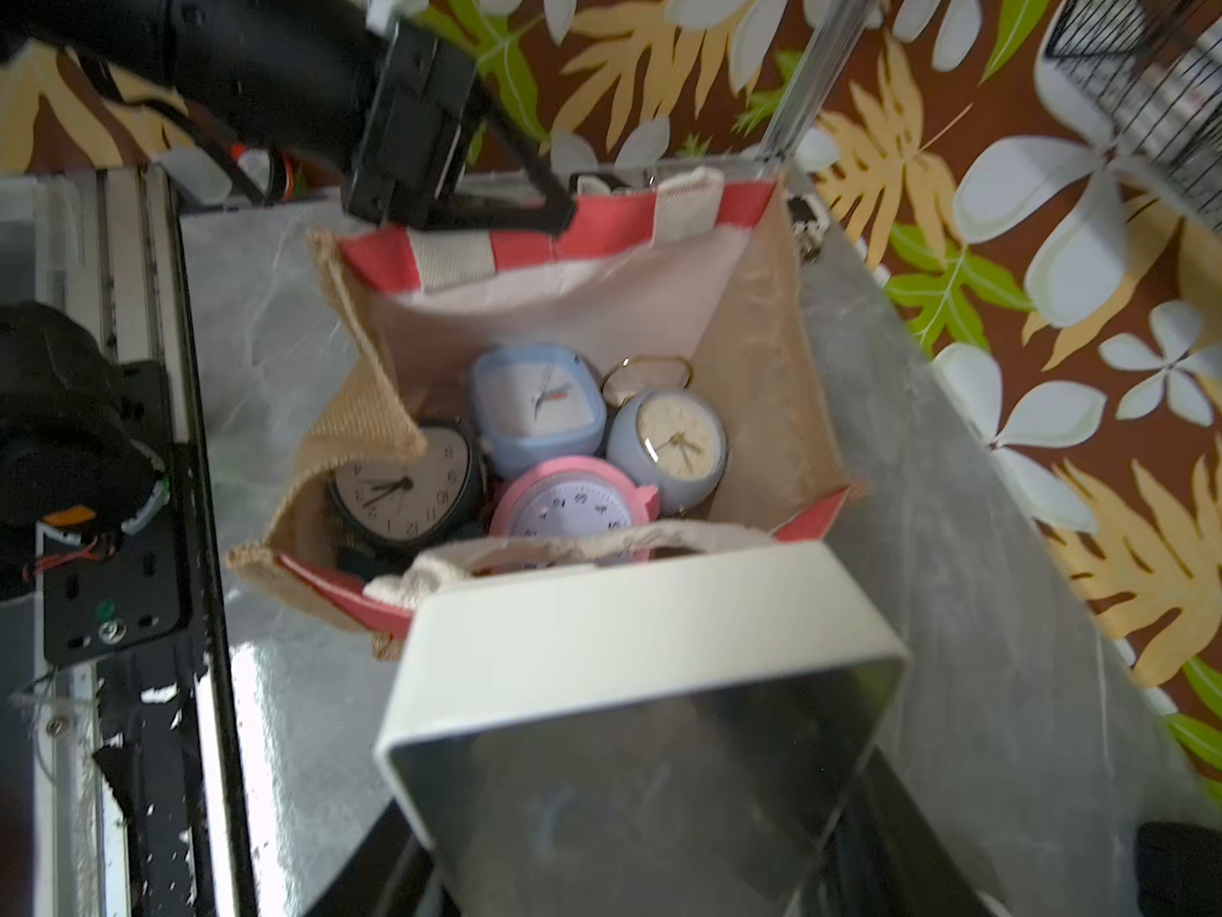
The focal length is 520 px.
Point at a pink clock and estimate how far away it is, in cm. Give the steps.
Pixel: (574, 494)
Endpoints: (502, 496), (657, 496)
Size in the image = 657 - 502 = 155 px
Physical size ≈ 10.0 cm
Depth = focal length × physical size / size in the image = 520 × 10.0 / 155 = 33.5 cm
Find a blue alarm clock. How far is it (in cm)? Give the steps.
Pixel: (537, 404)
Endpoints: (476, 422), (597, 384)
Size in the image = √((597 - 476)² + (422 - 384)²) = 127 px
Physical size ≈ 9.0 cm
Depth = focal length × physical size / size in the image = 520 × 9.0 / 127 = 36.9 cm
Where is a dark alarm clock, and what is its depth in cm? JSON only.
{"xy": [403, 504], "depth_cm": 31.3}
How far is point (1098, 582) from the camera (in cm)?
53.2
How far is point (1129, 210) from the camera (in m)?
0.45
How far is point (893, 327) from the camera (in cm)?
62.1
